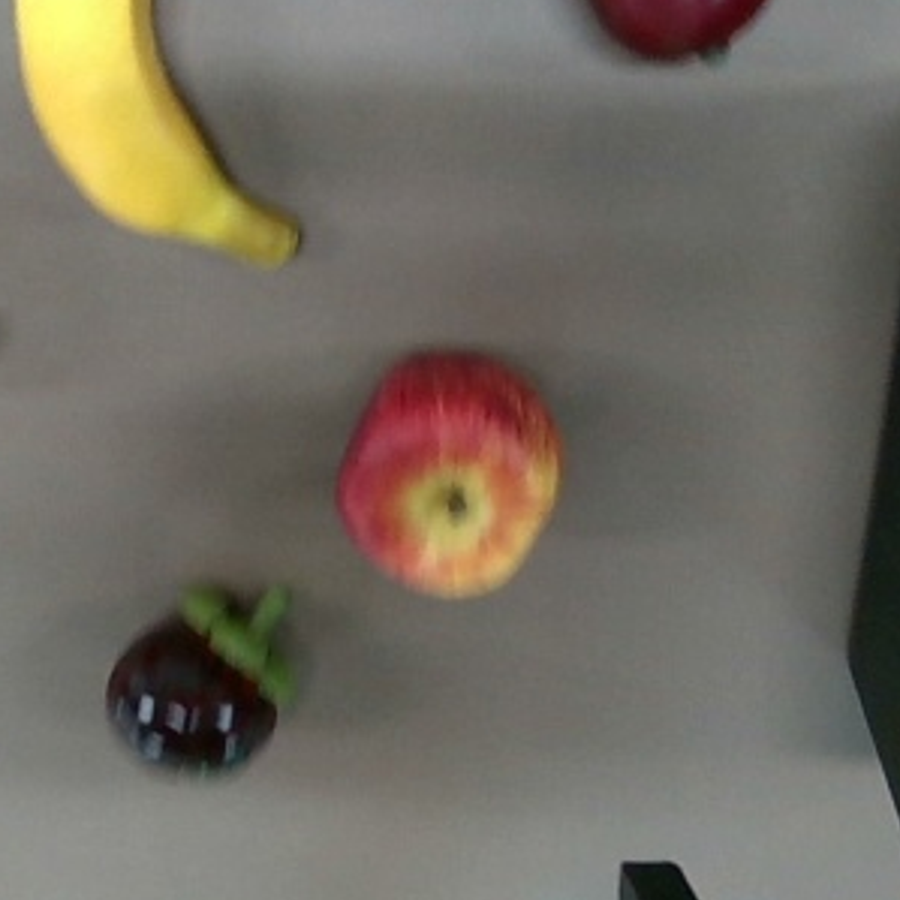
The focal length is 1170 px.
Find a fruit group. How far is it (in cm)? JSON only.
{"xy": [197, 693], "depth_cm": 40.1}
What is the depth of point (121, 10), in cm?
31.5
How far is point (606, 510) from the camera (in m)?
0.41
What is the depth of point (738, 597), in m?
0.43
